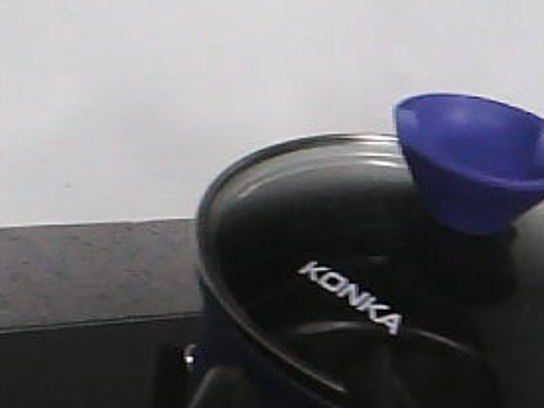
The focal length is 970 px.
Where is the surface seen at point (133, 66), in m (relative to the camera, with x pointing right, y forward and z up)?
(-0.076, 0.531, 0.076)

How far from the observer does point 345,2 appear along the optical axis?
55.2 cm

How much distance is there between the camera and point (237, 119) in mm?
569

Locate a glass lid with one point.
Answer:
(460,322)

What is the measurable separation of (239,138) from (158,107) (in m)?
0.055

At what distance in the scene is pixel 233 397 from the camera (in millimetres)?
102

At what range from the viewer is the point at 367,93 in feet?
1.931

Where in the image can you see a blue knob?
(479,162)

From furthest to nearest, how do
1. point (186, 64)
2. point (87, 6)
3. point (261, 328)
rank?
1. point (186, 64)
2. point (87, 6)
3. point (261, 328)

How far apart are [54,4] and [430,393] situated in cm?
32.8

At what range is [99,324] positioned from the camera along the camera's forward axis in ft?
1.629

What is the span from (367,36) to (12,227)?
9.15 inches

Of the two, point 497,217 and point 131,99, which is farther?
point 131,99

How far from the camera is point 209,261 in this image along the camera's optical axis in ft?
0.986

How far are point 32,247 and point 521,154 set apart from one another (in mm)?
324

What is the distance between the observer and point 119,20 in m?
0.515

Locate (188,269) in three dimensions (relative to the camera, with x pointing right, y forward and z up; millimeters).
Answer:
(-47, 547, -36)

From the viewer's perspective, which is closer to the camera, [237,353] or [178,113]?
[237,353]

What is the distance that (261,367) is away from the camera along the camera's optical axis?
0.894 feet
